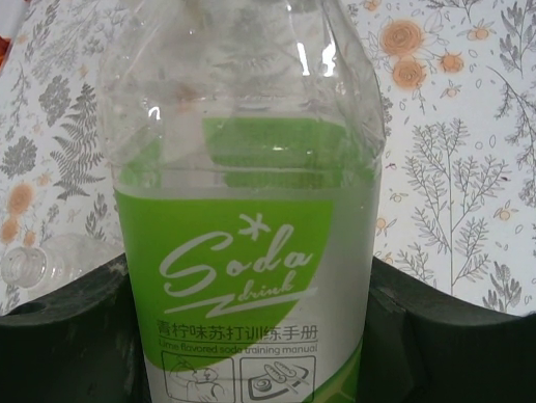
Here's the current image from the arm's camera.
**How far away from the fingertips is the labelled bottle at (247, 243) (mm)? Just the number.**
79

